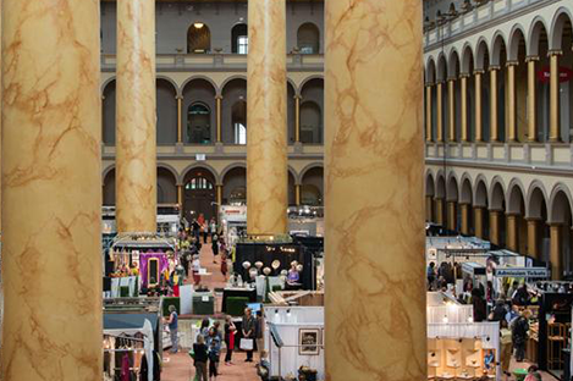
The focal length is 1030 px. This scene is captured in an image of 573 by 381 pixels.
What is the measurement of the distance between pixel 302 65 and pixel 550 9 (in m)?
23.4

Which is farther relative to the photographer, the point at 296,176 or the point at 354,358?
the point at 296,176

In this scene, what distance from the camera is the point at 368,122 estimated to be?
9.62 m

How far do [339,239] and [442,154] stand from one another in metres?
35.5

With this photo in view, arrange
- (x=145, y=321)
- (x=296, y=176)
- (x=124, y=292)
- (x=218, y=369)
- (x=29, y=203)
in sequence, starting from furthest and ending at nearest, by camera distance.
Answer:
(x=296, y=176)
(x=124, y=292)
(x=218, y=369)
(x=145, y=321)
(x=29, y=203)

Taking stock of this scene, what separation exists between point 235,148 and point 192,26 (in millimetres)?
8922

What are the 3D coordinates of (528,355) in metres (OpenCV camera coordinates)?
(4.81, 3.30, 21.29)

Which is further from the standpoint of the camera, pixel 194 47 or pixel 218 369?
pixel 194 47

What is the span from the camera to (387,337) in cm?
966

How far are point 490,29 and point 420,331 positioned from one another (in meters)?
29.4

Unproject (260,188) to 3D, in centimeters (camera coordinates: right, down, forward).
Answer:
(-71, -5, 2818)

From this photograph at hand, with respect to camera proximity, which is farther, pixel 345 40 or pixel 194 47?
pixel 194 47

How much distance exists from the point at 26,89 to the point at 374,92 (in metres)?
3.28

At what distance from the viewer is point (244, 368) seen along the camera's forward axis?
20161mm

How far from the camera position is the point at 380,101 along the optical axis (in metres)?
9.59

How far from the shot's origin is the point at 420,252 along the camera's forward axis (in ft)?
32.3

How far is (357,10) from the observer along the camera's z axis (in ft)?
31.4

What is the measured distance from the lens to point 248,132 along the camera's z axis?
28748 mm

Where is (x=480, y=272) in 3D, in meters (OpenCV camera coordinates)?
(4.94, 2.09, 27.00)

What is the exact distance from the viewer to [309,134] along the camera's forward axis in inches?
2252

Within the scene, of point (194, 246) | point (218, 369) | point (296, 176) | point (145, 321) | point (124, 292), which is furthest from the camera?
point (296, 176)

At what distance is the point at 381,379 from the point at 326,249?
1351 mm

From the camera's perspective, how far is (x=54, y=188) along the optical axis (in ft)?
31.6
